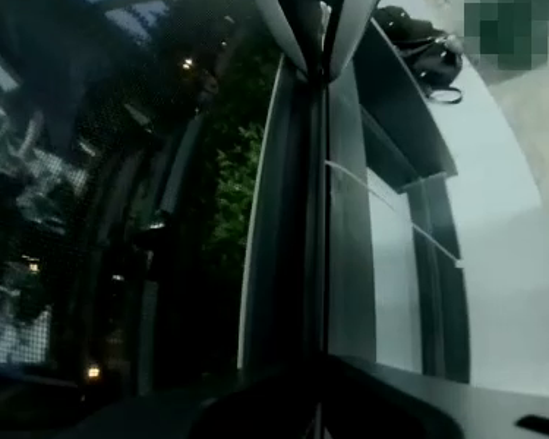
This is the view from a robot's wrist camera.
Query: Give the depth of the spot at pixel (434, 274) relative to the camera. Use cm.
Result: approx. 58.8 cm
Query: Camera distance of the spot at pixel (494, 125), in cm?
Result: approx. 54.5 cm
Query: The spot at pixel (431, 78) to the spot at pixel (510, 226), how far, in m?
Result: approx. 0.666 m
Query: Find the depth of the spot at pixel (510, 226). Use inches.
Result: approx. 17.8 in
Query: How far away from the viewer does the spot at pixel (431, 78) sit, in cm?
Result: approx. 69.9 cm
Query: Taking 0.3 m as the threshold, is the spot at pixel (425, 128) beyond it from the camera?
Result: yes
